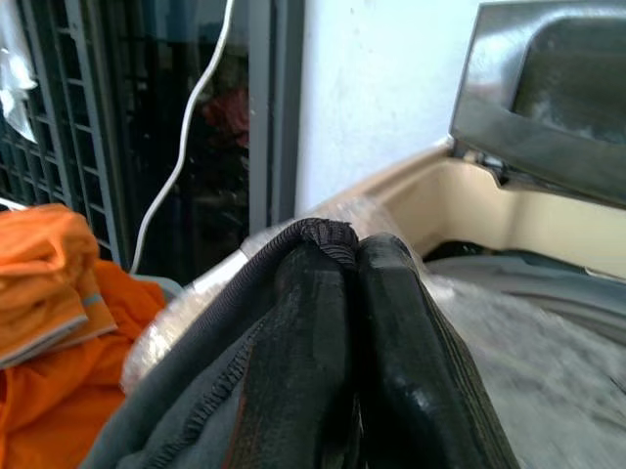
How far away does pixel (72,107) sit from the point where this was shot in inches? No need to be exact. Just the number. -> 49
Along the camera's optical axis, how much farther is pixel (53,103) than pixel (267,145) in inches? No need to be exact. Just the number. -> 18
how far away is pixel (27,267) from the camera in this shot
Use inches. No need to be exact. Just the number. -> 13
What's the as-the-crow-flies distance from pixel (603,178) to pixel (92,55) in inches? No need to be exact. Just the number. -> 49
